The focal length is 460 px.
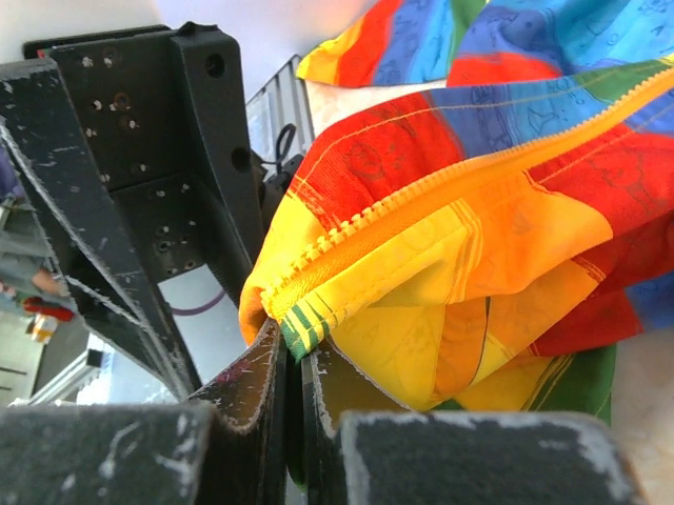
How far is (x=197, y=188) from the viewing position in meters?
0.18

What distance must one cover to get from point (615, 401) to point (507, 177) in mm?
175

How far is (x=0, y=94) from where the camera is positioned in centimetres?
11.8

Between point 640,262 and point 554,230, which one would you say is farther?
point 640,262

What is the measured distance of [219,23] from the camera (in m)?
0.61

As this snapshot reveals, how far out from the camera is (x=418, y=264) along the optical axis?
0.395 ft

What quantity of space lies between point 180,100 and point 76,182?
0.158 feet

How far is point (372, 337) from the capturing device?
142 mm

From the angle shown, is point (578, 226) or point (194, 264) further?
point (194, 264)

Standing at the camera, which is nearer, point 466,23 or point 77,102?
point 77,102

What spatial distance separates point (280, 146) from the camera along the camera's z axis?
59.6 centimetres

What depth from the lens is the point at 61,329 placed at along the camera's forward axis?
3749 mm

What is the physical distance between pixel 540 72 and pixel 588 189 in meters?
0.17

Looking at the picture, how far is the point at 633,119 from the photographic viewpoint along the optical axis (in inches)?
7.06

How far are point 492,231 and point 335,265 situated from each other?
0.173 ft

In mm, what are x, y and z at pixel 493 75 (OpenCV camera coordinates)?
(104, -118, 309)

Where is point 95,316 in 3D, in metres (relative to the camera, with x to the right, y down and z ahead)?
(-0.098, 0.026, 0.178)

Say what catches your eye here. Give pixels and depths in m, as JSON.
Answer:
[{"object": "orange zipper teeth", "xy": [453, 174], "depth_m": 0.131}]
